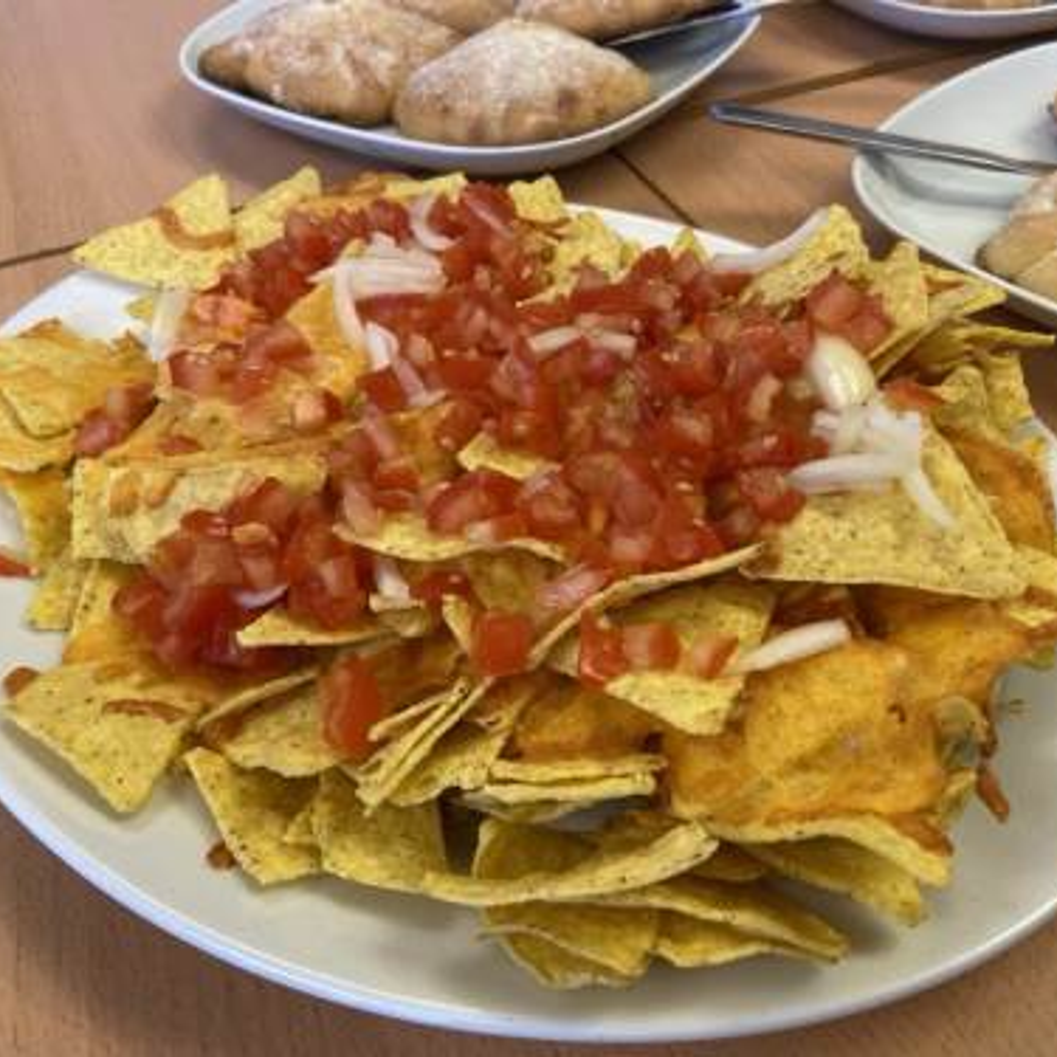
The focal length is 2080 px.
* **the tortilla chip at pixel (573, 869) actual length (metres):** 0.06
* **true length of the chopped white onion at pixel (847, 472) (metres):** 0.03
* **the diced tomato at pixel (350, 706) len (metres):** 0.02
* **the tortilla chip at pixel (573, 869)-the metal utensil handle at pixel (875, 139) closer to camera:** tortilla chip
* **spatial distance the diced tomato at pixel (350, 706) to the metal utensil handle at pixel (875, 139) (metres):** 0.35
